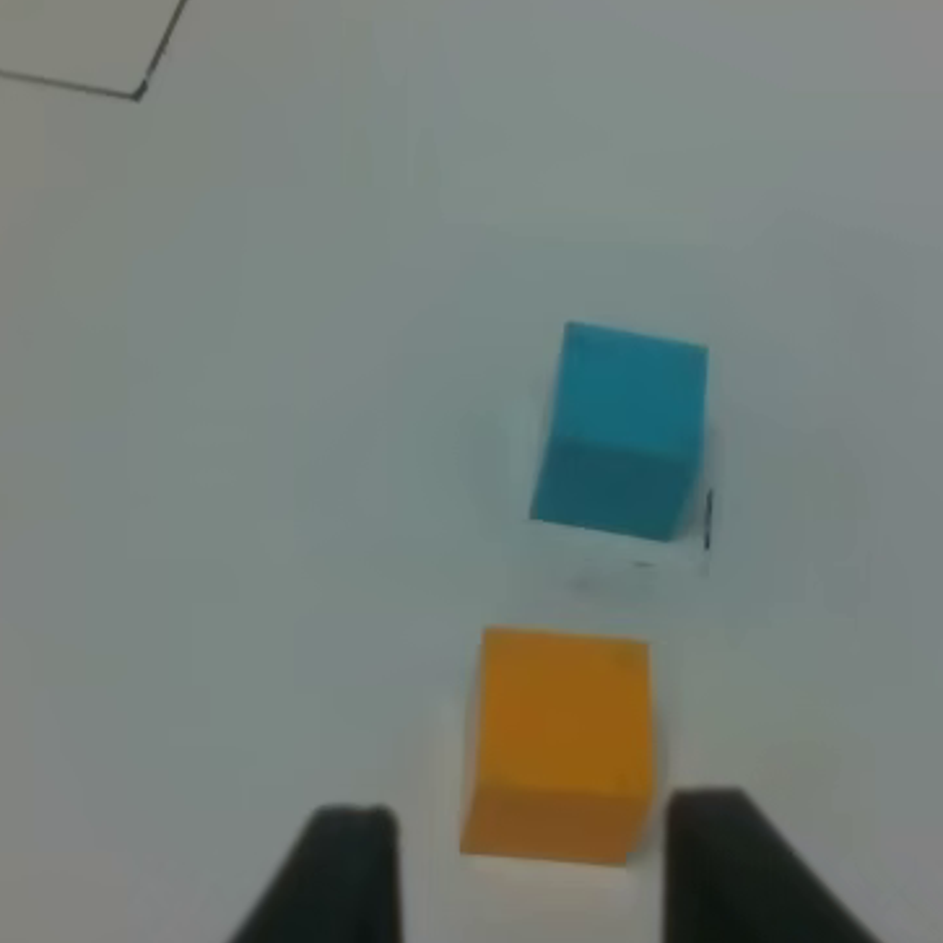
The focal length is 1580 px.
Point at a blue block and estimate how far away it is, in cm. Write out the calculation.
Location: (622, 435)
Edge pixels: (609, 531), (645, 337)
Size in the image = √((645 - 609)² + (531 - 337)²) = 197 px
Actual size ≈ 5.4 cm
Distance from the camera = focal length · actual size / size in the image = 1580 · 5.4 / 197 = 43.3 cm
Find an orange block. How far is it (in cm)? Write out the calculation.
Location: (562, 746)
Edge pixels: (553, 862), (576, 634)
Size in the image = √((576 - 553)² + (862 - 634)²) = 229 px
Actual size ≈ 5.4 cm
Distance from the camera = focal length · actual size / size in the image = 1580 · 5.4 / 229 = 37.3 cm
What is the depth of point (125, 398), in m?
0.450
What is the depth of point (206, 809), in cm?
37.4
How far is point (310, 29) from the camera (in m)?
0.567
